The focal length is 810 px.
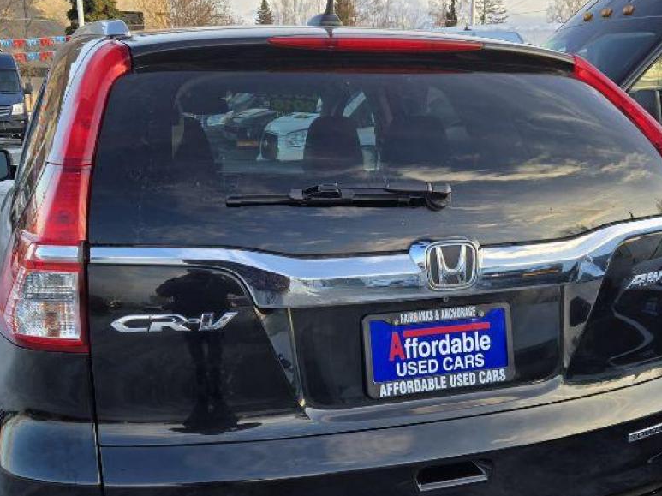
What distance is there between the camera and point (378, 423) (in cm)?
183

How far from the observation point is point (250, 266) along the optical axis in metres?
1.77

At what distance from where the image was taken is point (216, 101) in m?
2.00

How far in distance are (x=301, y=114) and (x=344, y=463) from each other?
0.86 meters

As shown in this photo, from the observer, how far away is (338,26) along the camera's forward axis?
2.36 meters

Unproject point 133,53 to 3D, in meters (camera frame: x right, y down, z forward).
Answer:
(-0.46, -0.45, 1.97)

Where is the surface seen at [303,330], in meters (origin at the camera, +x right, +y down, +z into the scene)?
(-0.06, 0.18, 1.80)

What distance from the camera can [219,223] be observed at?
5.87ft

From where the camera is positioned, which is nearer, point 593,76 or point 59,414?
point 59,414

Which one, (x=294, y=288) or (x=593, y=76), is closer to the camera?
(x=294, y=288)

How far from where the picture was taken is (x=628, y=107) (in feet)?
8.01

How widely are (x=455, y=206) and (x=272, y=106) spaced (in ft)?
1.70

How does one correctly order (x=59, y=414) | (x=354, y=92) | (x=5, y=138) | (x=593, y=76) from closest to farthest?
1. (x=59, y=414)
2. (x=354, y=92)
3. (x=593, y=76)
4. (x=5, y=138)

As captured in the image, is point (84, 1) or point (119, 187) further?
point (84, 1)

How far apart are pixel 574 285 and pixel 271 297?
0.78 meters

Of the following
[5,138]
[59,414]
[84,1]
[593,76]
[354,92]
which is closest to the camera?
[59,414]

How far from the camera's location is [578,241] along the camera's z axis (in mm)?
2036

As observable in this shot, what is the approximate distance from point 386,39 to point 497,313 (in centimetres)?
79

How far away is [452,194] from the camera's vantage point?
6.48 feet

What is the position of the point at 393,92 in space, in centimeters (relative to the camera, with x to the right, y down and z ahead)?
(16, -40, 213)

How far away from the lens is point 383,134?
204 cm

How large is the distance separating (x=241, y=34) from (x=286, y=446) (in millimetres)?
1037

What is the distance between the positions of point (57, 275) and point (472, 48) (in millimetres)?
1255
